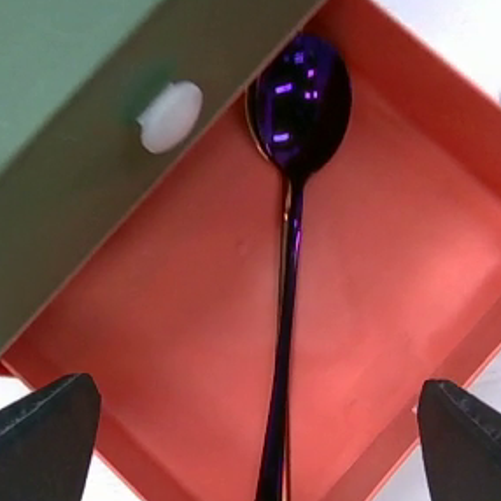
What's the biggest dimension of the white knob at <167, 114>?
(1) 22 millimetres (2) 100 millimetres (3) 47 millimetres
1
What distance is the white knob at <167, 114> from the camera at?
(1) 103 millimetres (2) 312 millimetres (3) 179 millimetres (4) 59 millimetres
3
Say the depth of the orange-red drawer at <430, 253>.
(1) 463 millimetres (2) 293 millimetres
2
